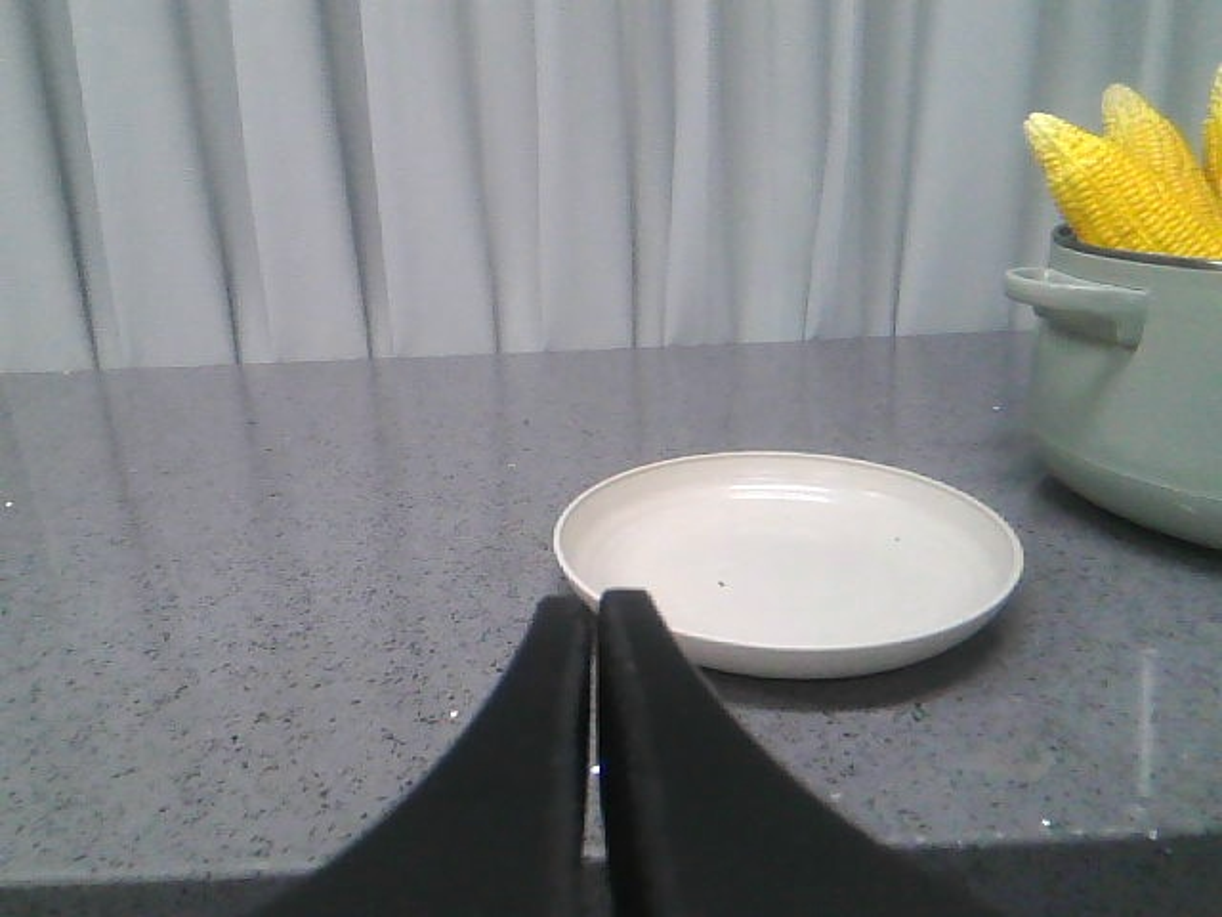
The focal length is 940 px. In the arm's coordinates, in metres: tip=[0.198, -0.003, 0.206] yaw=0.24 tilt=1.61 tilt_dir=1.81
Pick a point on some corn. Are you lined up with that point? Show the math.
Corn: pixel (1129, 172)
Going straight down, the gripper lands: below the picture
Offset right in the picture ≈ 0.266 m
Offset up in the picture ≈ 0.359 m
Picture right, in the arm's axes = (cos(yaw), sin(yaw)) = (cos(0.24), sin(0.24)) = (0.971, 0.238)
Picture up, in the arm's axes = (-sin(yaw), cos(yaw)) = (-0.238, 0.971)
Move = offset right · picture right + offset up · picture up = 0.266 · (0.971, 0.238) + 0.359 · (-0.238, 0.971) = (0.173, 0.412) m
Target = tip + move = (0.198, -0.003) + (0.173, 0.412) = (0.371, 0.409) m
Length of the move = √(0.173² + 0.412²) = 0.447 m
Lined up (within 0.02 m)? 0.447 ≥ 0.02, so no
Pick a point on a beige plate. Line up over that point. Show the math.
Beige plate: pixel (787, 558)
Going straight down, the gripper lands: below the picture
Offset right in the picture ≈ 0.092 m
Offset up in the picture ≈ 0.282 m
Picture right, in the arm's axes = (cos(yaw), sin(yaw)) = (cos(0.24), sin(0.24)) = (0.971, 0.238)
Picture up, in the arm's axes = (-sin(yaw), cos(yaw)) = (-0.238, 0.971)
Move = offset right · picture right + offset up · picture up = 0.092 · (0.971, 0.238) + 0.282 · (-0.238, 0.971) = (0.022, 0.296) m
Target = tip + move = (0.198, -0.003) + (0.022, 0.296) = (0.220, 0.293) m
Length of the move = √(0.022² + 0.296²) = 0.297 m
Lined up to begin with (within 0.02 m)? 0.297 ≥ 0.02, so no
